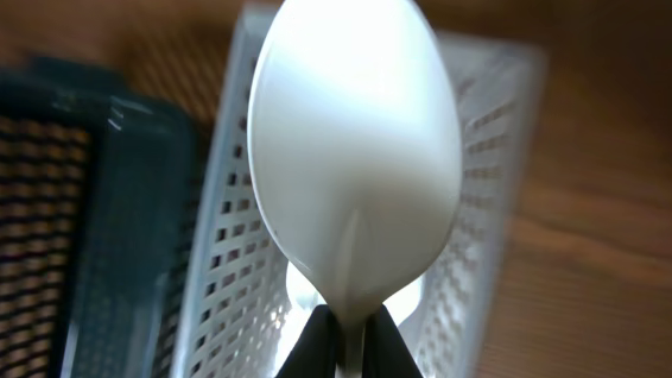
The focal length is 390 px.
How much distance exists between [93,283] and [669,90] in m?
0.386

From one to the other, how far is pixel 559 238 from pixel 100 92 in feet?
0.833

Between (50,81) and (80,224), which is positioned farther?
(80,224)

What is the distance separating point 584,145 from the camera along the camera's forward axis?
0.219 m

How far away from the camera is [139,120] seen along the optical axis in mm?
254

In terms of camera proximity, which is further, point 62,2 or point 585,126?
point 62,2

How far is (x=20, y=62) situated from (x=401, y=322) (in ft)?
1.067

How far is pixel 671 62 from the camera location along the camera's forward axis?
0.210 meters

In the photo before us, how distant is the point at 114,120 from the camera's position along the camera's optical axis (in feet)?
0.834

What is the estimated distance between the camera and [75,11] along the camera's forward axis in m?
0.276

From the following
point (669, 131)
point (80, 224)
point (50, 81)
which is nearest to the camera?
point (50, 81)

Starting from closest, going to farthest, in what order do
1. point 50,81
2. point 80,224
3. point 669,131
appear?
point 50,81, point 669,131, point 80,224

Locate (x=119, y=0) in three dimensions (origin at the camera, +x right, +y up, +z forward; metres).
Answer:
(-0.149, 0.130, 0.269)

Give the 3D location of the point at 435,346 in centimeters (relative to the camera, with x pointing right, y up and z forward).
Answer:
(6.2, -9.8, 23.6)

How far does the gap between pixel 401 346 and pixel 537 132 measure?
19.6 centimetres

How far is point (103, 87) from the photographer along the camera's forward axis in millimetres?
175

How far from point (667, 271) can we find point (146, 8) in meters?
0.366

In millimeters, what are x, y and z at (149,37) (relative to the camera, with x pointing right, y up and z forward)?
(-127, 103, 266)

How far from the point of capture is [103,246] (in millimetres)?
273

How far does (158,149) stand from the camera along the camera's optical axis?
0.263 m

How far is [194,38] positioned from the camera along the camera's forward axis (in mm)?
261

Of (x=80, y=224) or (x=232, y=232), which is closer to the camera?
(x=232, y=232)

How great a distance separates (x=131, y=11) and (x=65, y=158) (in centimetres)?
11.0
